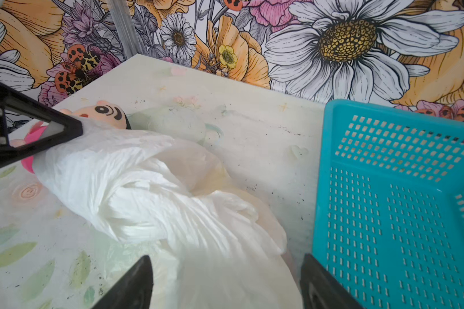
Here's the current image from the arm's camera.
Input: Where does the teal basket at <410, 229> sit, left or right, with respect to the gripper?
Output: right
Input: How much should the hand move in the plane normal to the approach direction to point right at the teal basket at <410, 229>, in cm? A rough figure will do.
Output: 28 centimeters right, 14 centimeters down
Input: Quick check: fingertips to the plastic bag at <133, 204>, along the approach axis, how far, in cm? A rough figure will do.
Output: 7 centimeters
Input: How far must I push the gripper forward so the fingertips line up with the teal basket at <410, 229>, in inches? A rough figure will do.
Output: 6 inches
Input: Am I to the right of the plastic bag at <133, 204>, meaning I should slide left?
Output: yep
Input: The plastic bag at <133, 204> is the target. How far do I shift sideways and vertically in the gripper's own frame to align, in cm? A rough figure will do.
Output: 9 centimeters left, 3 centimeters down
